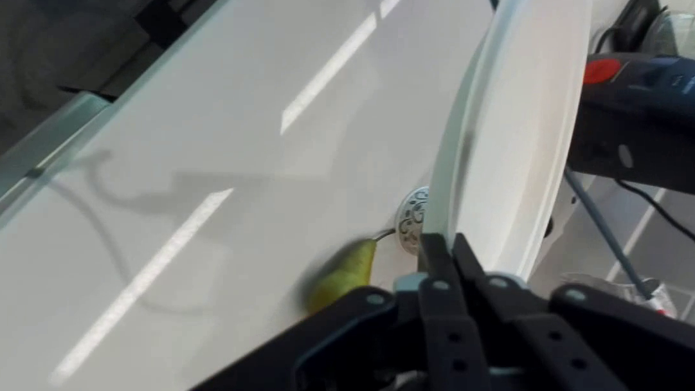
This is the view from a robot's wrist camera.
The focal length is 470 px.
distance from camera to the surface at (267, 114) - 43 centimetres
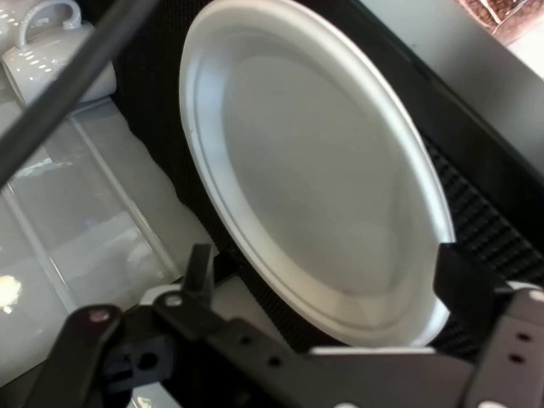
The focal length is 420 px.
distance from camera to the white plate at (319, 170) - 23 centimetres
